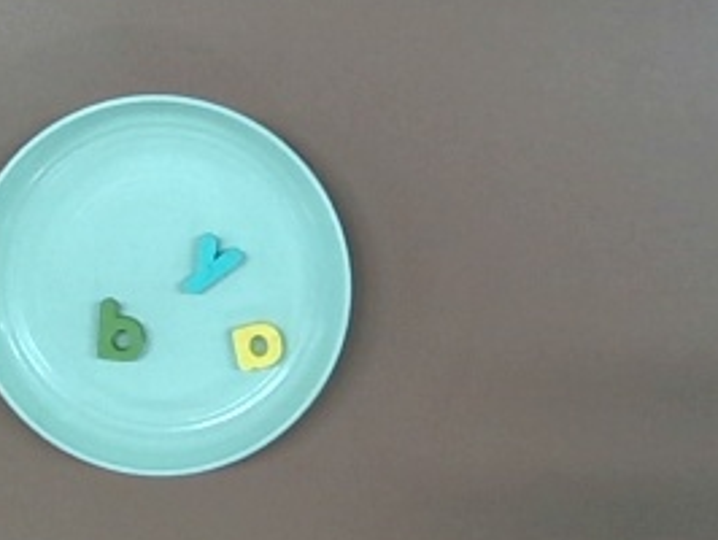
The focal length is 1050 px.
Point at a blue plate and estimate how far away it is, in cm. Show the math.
Pixel: (155, 252)
Endpoints: (157, 95), (157, 473)
Size in the image = 473 - 95 = 378 px
Physical size ≈ 19.9 cm
Depth = focal length × physical size / size in the image = 1050 × 19.9 / 378 = 55.3 cm
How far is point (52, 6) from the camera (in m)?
0.541
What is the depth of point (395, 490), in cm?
57.8
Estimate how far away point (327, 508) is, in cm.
58.0
